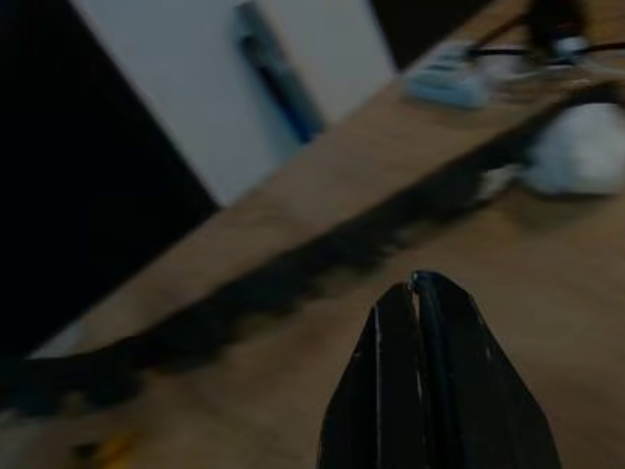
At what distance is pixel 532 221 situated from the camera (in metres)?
0.31

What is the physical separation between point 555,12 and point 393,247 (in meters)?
0.21

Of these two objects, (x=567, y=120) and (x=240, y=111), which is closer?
(x=567, y=120)

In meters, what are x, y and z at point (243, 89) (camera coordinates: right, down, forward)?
(-0.094, -0.200, 0.820)

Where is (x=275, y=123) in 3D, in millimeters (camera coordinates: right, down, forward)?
(-52, -161, 857)

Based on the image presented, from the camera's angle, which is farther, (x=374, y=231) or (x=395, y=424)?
(x=374, y=231)

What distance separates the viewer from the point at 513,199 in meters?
0.33

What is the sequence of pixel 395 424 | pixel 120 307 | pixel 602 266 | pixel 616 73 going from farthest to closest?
1. pixel 120 307
2. pixel 616 73
3. pixel 602 266
4. pixel 395 424

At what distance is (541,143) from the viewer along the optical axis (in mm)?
305

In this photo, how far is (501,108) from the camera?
40.6 cm

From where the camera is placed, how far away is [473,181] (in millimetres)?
322

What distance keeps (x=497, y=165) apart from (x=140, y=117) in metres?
0.56

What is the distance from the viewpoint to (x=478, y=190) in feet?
1.06

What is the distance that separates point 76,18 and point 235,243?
42.6cm

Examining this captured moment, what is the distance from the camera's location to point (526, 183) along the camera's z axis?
32.3 cm

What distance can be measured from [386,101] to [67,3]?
1.366 feet

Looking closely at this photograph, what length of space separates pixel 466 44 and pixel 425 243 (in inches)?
8.08

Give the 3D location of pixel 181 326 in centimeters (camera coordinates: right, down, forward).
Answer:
(-7.2, 5.1, 34.2)

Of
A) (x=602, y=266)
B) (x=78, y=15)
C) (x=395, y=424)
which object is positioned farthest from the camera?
(x=78, y=15)

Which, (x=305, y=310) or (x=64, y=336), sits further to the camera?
(x=64, y=336)

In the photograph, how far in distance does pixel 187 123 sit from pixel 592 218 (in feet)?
2.02

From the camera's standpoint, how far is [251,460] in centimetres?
28.1

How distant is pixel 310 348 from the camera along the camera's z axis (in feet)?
1.04
